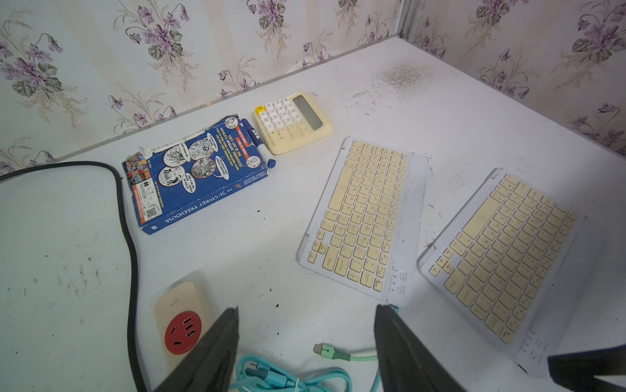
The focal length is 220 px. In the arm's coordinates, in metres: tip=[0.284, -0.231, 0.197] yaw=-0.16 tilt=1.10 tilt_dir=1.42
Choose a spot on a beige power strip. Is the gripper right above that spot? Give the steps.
Beige power strip: pixel (183, 316)
Where the gripper would land: (314, 346)
Offset right in the picture: about -0.139 m
Offset up in the picture: about 0.024 m
Picture right, in the arm's axes = (cos(yaw), sin(yaw)) = (cos(-0.16), sin(-0.16)) = (0.987, -0.159)
Picture up, in the arm's axes = (-sin(yaw), cos(yaw)) = (0.159, 0.987)
Move = offset right * picture right + offset up * picture up = -0.139 * (0.987, -0.159) + 0.024 * (0.159, 0.987) = (-0.133, 0.046) m
Goal = tip + move = (0.284, -0.231) + (-0.133, 0.046) = (0.151, -0.185) m
Distance to move = sqrt((-0.133)^2 + 0.046^2) = 0.141 m
Lined up (within 0.02 m)? 0.141 >= 0.02, so no
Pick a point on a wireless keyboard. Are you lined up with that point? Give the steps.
Wireless keyboard: pixel (368, 213)
Where the gripper would land: (314, 346)
Offset right in the picture: about 0.084 m
Offset up in the picture: about 0.154 m
Picture right, in the arm's axes = (cos(yaw), sin(yaw)) = (cos(-0.16), sin(-0.16)) = (0.987, -0.159)
Picture up, in the arm's axes = (-sin(yaw), cos(yaw)) = (0.159, 0.987)
Move = offset right * picture right + offset up * picture up = 0.084 * (0.987, -0.159) + 0.154 * (0.159, 0.987) = (0.107, 0.139) m
Goal = tip + move = (0.284, -0.231) + (0.107, 0.139) = (0.391, -0.092) m
Distance to move = sqrt(0.107^2 + 0.139^2) = 0.175 m
Lined up (within 0.02 m)? 0.175 >= 0.02, so no
